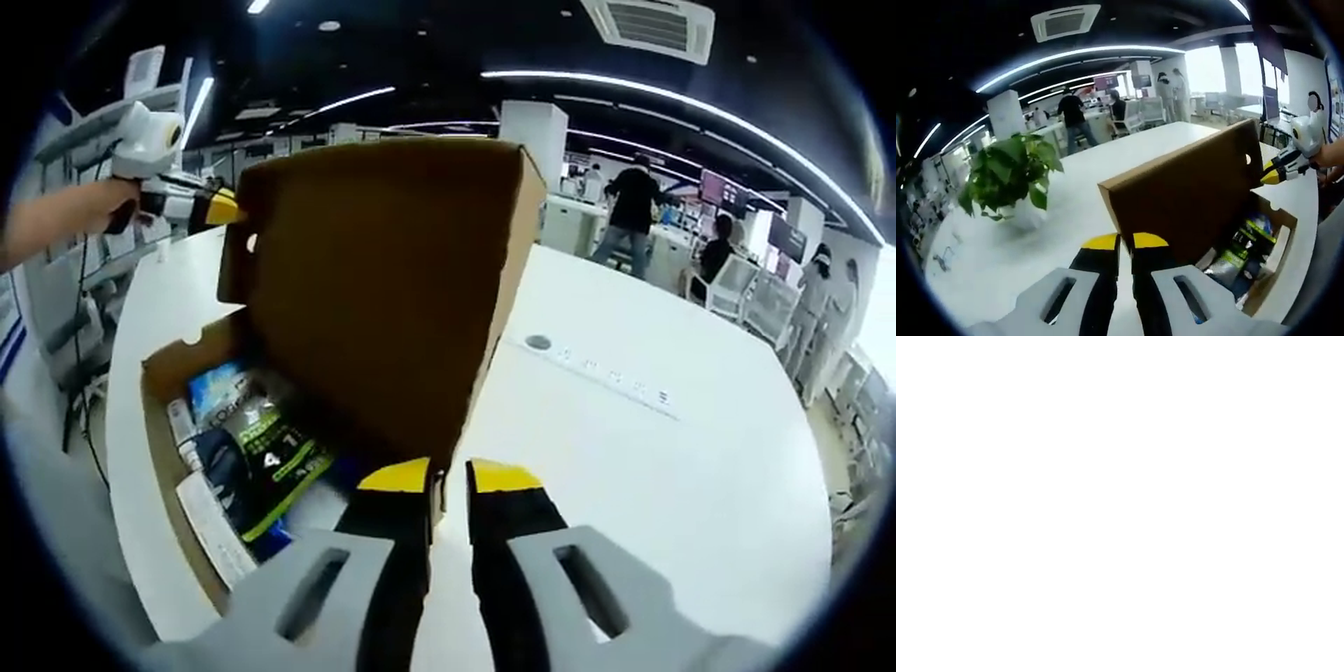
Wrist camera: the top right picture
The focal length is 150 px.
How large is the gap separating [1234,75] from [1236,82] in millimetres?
249

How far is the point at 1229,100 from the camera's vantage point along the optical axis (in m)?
3.29

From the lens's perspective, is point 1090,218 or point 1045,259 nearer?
point 1045,259

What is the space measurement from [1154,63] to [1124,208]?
293.61 inches

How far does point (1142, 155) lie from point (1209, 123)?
3.83 m

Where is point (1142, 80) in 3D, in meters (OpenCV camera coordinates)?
(0.425, -2.211, 3.343)

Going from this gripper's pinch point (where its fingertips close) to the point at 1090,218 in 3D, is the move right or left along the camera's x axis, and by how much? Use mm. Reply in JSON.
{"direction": "left", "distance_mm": 101}

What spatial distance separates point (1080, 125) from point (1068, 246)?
8.412 feet

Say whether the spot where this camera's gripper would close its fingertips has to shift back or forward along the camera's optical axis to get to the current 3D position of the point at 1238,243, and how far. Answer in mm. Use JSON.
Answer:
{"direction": "forward", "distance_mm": 61}

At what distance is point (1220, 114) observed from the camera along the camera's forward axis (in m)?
3.76

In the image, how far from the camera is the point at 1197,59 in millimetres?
3882

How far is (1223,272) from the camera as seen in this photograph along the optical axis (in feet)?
0.52

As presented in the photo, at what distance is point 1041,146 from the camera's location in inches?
16.18

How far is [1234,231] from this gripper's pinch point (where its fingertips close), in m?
0.24

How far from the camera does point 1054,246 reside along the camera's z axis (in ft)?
1.06

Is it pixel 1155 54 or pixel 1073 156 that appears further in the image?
pixel 1155 54

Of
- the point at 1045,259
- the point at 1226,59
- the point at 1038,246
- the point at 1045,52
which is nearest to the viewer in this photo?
the point at 1045,259

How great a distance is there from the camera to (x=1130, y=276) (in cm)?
23.8

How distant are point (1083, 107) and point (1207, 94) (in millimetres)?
3861

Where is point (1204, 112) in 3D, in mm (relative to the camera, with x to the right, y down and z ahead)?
(2594, -1766, 4153)

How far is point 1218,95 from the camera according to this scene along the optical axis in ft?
11.53

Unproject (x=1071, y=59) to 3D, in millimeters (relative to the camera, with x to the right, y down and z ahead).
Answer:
(-1771, -3490, 3669)

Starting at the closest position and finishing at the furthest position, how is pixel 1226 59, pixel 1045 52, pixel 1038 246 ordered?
pixel 1038 246 → pixel 1045 52 → pixel 1226 59

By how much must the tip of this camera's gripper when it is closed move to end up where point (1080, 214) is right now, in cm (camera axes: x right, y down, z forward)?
(-13.8, 9.9, 30.6)

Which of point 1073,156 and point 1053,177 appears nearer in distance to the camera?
point 1053,177

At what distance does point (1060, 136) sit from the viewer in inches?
125.09

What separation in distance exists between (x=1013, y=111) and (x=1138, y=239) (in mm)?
5609
